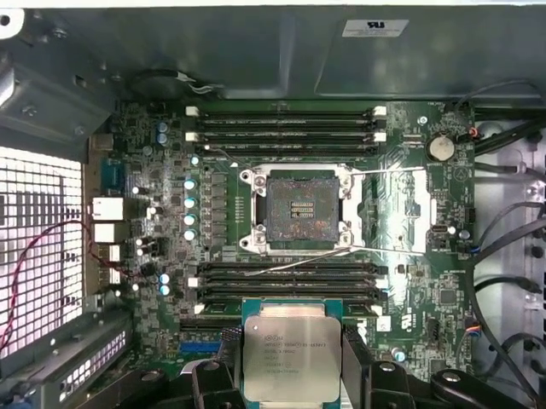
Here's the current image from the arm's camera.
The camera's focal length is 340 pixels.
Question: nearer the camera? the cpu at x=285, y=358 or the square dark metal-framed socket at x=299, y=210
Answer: The cpu

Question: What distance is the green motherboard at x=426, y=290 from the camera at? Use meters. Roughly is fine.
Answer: 0.28 m

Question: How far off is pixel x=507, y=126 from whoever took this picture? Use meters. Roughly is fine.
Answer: 0.29 m

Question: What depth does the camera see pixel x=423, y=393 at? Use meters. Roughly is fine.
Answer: 0.11 m

